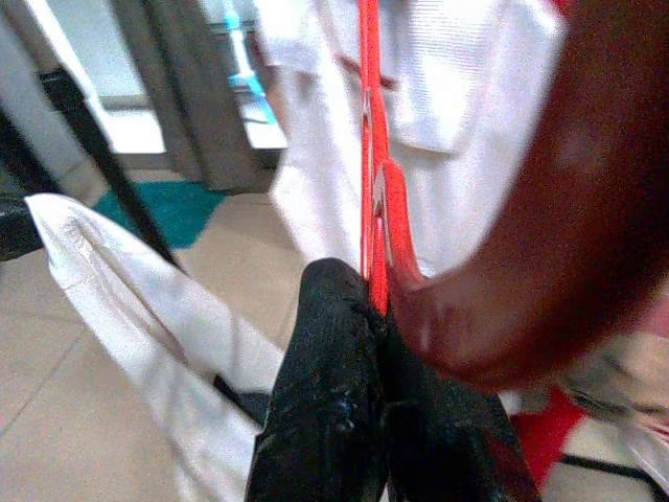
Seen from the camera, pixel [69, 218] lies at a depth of 31.6 cm.
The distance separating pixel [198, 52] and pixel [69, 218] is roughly 92.4 cm.
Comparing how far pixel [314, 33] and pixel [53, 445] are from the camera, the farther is pixel [53, 445].
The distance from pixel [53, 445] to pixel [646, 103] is 116.6 cm.
